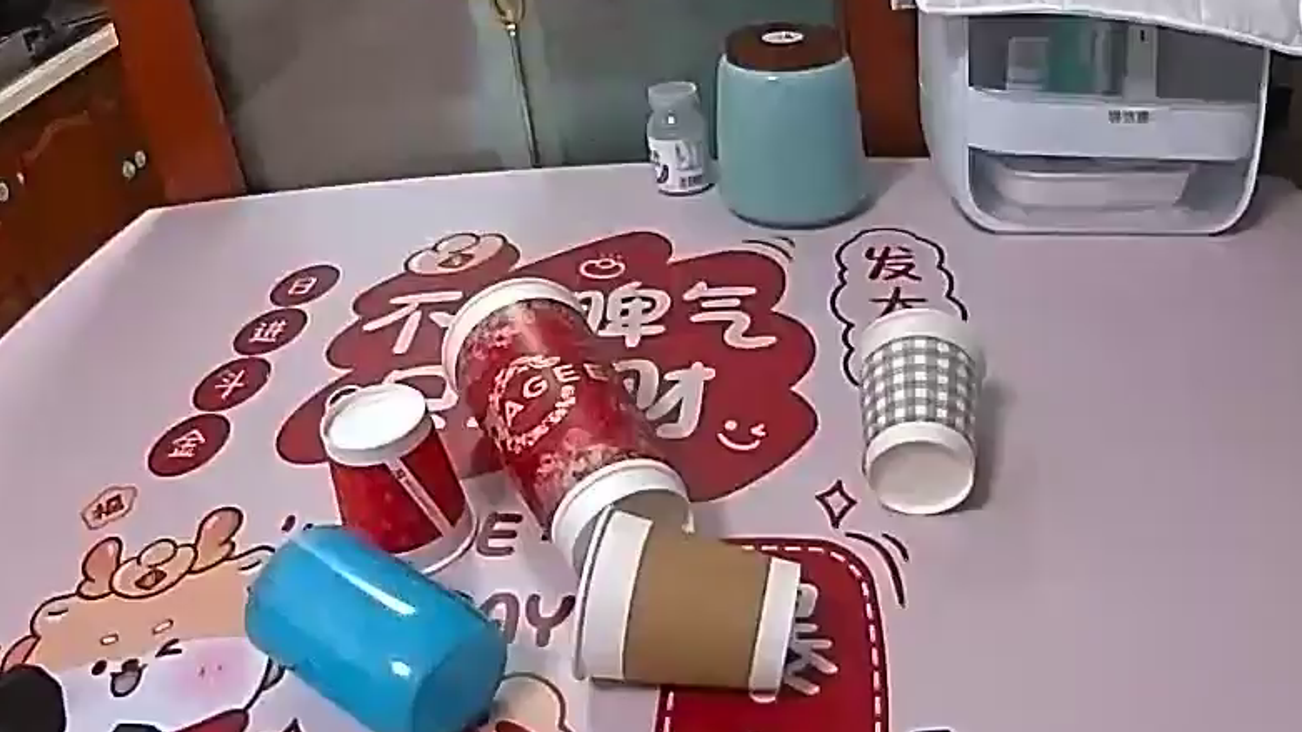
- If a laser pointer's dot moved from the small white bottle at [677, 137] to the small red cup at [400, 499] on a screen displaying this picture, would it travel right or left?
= left
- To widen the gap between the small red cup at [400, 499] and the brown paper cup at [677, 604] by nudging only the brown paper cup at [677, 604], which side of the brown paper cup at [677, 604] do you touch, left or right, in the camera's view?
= left
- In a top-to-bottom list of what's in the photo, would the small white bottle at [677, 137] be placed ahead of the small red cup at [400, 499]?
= yes
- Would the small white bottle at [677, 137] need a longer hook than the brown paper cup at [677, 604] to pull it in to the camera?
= yes
